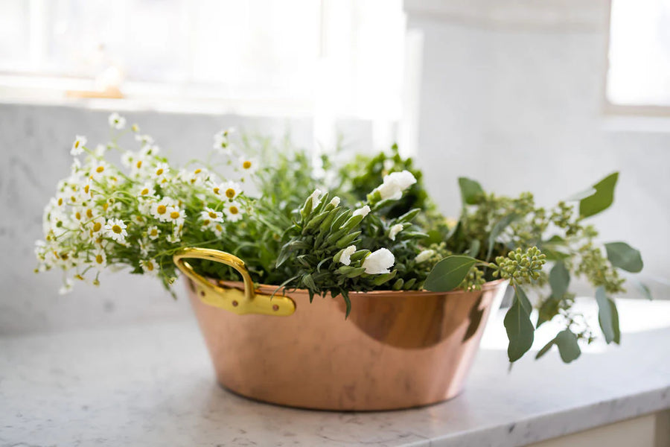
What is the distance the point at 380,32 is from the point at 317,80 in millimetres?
169

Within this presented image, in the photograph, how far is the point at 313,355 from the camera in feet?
2.00

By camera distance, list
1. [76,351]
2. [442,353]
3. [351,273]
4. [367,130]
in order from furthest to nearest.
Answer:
[367,130]
[76,351]
[442,353]
[351,273]

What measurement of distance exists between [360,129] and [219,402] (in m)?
0.64

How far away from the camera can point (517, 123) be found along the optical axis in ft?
4.33

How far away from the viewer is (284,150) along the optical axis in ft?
3.49

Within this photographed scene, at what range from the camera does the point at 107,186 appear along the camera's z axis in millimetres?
658

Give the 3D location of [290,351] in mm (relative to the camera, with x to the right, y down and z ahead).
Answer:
(-43, 125, 613)

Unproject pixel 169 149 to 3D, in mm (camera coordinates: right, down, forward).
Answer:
(-267, -120, 1013)

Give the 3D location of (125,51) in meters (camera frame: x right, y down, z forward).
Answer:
(-0.37, -0.31, 1.11)

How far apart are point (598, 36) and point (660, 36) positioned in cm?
17

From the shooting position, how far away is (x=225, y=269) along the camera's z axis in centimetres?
64

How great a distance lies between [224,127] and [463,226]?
0.50 m

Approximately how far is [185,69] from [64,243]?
1.96 ft

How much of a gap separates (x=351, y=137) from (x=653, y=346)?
61 cm

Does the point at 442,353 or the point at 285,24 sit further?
the point at 285,24

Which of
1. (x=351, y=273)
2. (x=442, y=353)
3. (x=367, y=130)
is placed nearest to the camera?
(x=351, y=273)

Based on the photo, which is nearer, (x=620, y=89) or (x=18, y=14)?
(x=18, y=14)

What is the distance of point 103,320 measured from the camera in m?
1.00

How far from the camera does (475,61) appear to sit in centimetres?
129

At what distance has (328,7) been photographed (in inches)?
47.4

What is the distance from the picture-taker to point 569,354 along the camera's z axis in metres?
0.61

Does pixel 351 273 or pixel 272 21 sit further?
pixel 272 21
